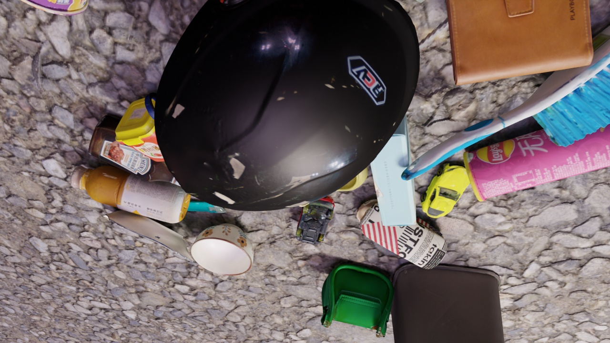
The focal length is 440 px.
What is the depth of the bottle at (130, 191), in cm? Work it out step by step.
Opposite edges: (72, 174), (188, 207)
Physical span ≈ 20.3 cm
Span in pixels = √((188 − 72)² + (207 − 174)²) = 121 px
Distance from the camera = focal length × physical span ÷ span in pixels = 440 × 20.3 ÷ 121 = 73.8 cm
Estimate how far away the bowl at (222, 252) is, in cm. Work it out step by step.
Opposite edges: (190, 250), (253, 251)
Physical span ≈ 11.7 cm
Span in pixels = √((253 − 190)² + (251 − 250)²) = 63 px
Distance from the camera = focal length × physical span ÷ span in pixels = 440 × 11.7 ÷ 63 = 81.7 cm
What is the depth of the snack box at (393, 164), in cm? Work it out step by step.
Opposite edges: (403, 118), (414, 224)
Physical span ≈ 14.8 cm
Span in pixels = √((414 − 403)² + (224 − 118)²) = 107 px
Distance from the camera = focal length × physical span ÷ span in pixels = 440 × 14.8 ÷ 107 = 60.9 cm
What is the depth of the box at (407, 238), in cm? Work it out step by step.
Opposite edges: (357, 211), (445, 254)
Physical span ≈ 16.2 cm
Span in pixels = √((445 − 357)² + (254 − 211)²) = 98 px
Distance from the camera = focal length × physical span ÷ span in pixels = 440 × 16.2 ÷ 98 = 72.7 cm
